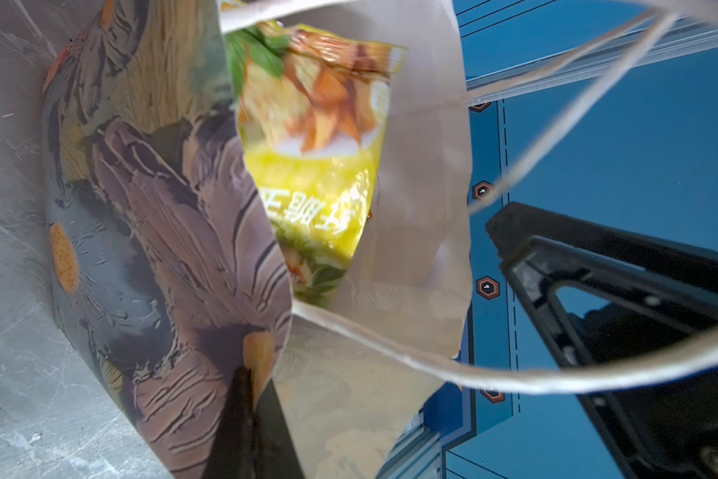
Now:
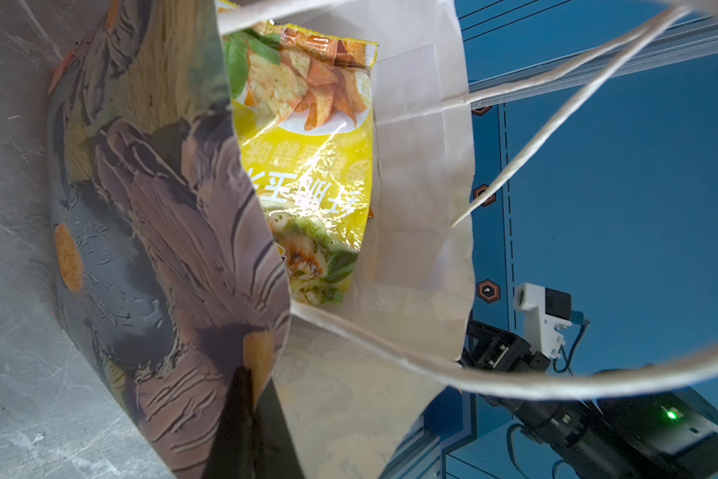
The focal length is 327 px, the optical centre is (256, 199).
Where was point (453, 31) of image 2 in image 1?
[451, 30]
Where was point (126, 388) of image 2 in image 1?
[123, 388]
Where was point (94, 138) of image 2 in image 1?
[91, 137]
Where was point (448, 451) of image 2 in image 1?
[448, 448]
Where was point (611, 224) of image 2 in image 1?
[609, 219]
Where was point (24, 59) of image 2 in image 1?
[18, 57]
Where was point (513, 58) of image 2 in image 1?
[511, 54]
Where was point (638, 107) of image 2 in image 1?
[636, 102]
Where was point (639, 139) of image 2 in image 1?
[637, 134]
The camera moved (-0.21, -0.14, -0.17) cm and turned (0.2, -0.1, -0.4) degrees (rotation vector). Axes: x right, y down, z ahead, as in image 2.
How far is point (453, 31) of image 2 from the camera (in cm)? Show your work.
Same point in image 1: (451, 30)
Lens distortion: small, but non-square pixels can throw off triangulation
Depth ≈ 15.7 cm
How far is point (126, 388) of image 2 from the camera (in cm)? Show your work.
Same point in image 1: (123, 388)
Lens distortion: small, but non-square pixels can throw off triangulation
Depth ≈ 13.3 cm
